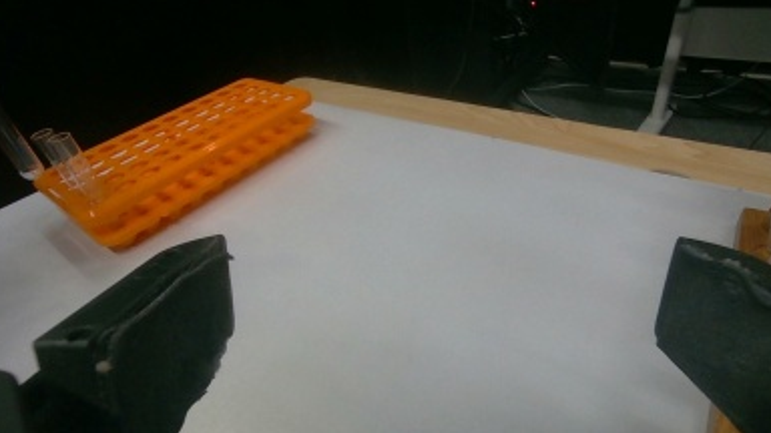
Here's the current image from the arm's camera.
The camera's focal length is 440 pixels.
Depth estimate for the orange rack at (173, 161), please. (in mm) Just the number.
383

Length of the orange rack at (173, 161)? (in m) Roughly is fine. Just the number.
0.24

